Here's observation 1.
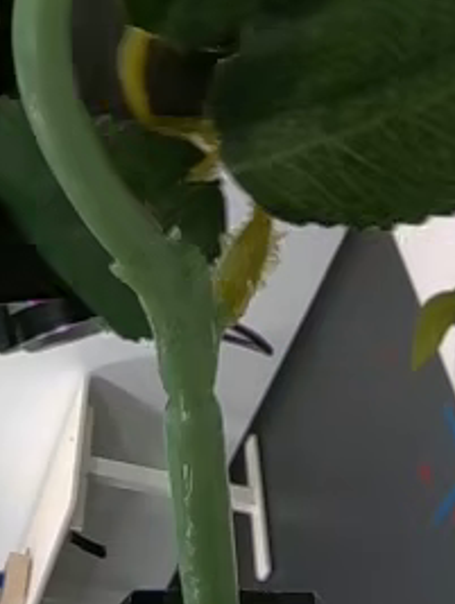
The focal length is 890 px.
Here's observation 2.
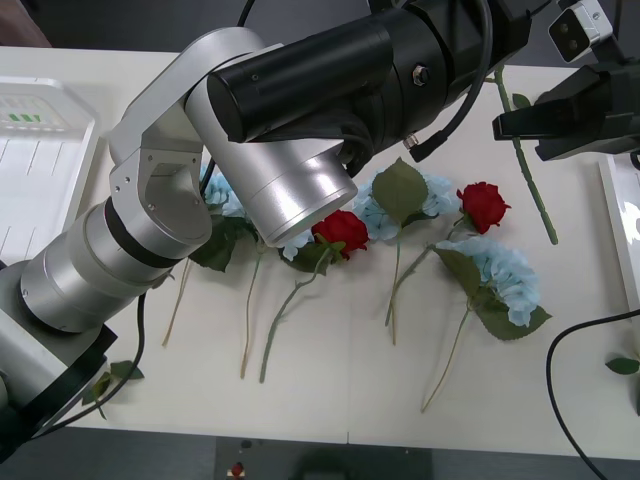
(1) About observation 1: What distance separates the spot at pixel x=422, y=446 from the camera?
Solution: 2.33 m.
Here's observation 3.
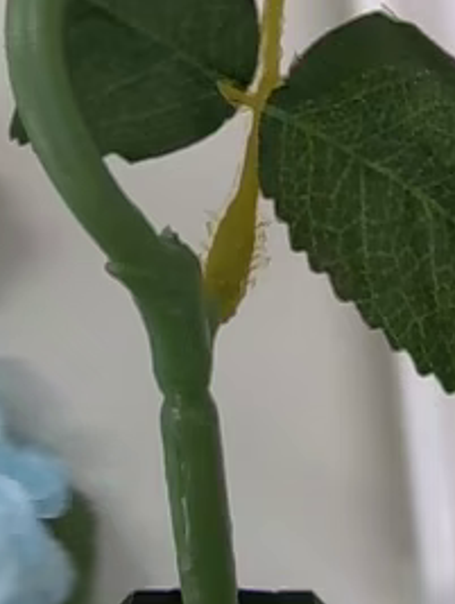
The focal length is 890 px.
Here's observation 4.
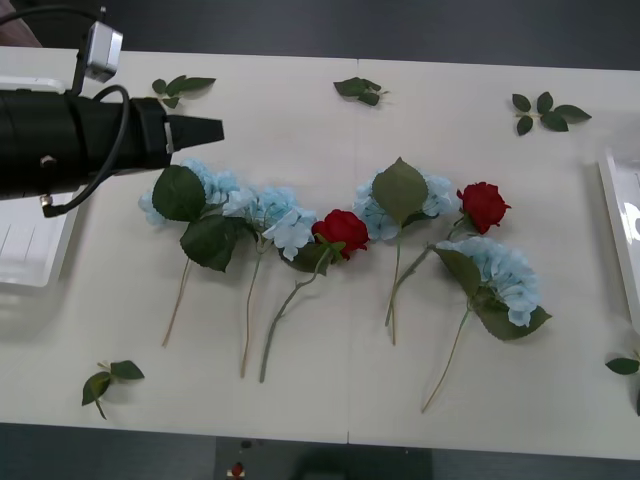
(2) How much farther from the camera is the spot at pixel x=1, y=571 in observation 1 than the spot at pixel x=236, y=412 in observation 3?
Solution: 3.41 m.
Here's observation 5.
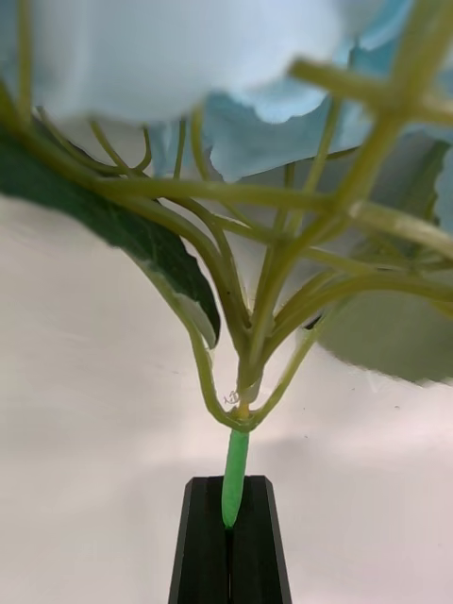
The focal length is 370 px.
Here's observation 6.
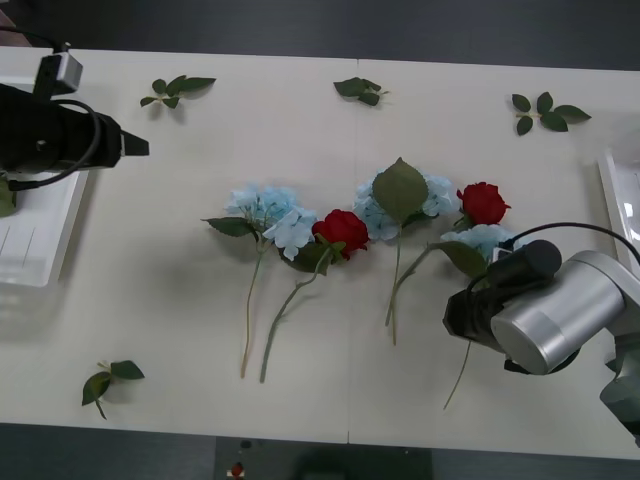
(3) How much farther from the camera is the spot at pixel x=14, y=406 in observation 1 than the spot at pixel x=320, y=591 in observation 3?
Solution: 2.96 m.
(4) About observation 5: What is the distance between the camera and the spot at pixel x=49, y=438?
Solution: 0.13 m.
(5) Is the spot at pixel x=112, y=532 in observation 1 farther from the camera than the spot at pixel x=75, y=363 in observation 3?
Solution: Yes.
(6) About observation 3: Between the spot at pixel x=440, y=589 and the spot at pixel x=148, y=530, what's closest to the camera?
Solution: The spot at pixel x=440, y=589.
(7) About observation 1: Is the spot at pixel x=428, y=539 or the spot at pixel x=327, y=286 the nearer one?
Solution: The spot at pixel x=428, y=539.
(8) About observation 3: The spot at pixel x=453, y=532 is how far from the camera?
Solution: 0.33 m.
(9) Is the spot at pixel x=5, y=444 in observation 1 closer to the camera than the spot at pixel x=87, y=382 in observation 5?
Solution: No.
